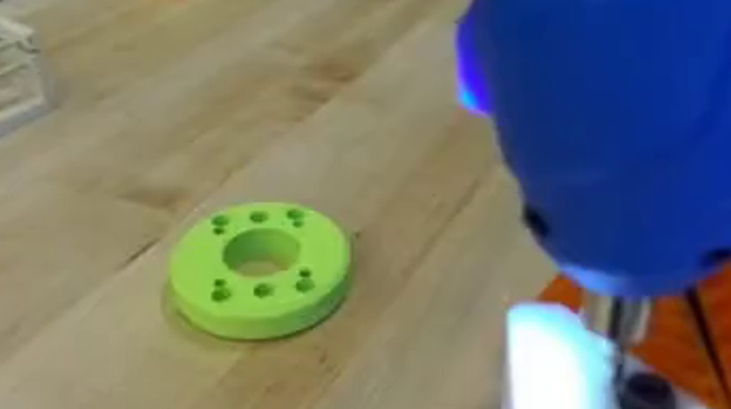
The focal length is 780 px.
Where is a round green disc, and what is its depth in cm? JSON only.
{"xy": [258, 269], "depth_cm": 40.3}
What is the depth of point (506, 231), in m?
0.45
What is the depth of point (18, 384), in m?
0.34
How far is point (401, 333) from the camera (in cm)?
38.0
